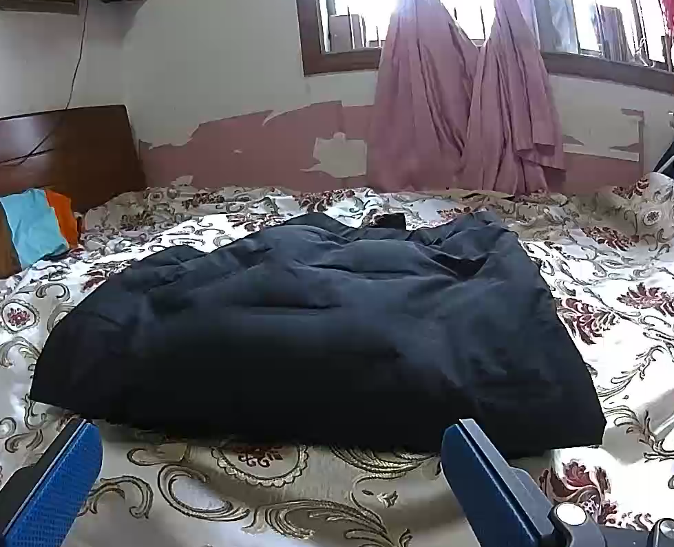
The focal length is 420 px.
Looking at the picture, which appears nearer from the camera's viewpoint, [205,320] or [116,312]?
[205,320]

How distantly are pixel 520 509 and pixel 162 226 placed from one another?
1.441 metres

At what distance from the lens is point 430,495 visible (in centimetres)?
27.4

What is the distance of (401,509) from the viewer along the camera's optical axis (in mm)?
267

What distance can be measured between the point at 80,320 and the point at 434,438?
369 millimetres

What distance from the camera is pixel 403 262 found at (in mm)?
406

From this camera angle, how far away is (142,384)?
322 millimetres

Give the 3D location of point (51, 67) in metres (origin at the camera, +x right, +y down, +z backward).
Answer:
(-1.125, -0.899, -1.313)

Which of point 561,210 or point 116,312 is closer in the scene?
point 116,312

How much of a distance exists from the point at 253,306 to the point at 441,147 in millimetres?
1189

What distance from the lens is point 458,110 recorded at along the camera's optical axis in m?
1.299

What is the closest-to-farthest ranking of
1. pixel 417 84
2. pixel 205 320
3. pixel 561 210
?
pixel 205 320
pixel 561 210
pixel 417 84

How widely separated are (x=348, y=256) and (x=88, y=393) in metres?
0.280

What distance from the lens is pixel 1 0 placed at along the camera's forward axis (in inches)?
39.12

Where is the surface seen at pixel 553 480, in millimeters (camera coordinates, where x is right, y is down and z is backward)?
(175, 152, -269)

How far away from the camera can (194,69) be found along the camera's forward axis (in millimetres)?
1600

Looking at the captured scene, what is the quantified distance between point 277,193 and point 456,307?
1.107 m

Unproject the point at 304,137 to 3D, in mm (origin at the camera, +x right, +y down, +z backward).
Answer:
(-111, -521, -1564)

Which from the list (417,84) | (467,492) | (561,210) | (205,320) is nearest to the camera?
(467,492)

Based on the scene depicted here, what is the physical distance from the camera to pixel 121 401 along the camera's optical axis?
1.065 feet

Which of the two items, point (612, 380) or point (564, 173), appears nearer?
point (612, 380)

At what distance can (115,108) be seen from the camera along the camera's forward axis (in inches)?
63.50

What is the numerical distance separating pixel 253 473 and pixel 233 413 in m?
0.050
